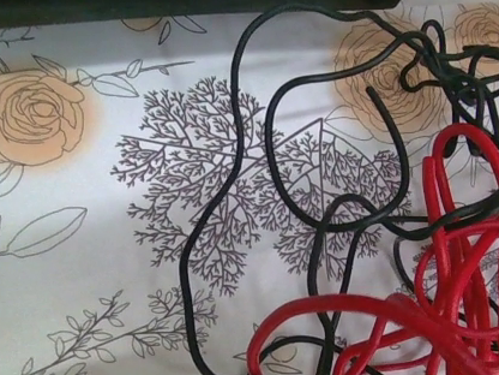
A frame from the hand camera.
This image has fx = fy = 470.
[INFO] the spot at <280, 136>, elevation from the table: 0.0 cm
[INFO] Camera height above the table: 12.5 cm
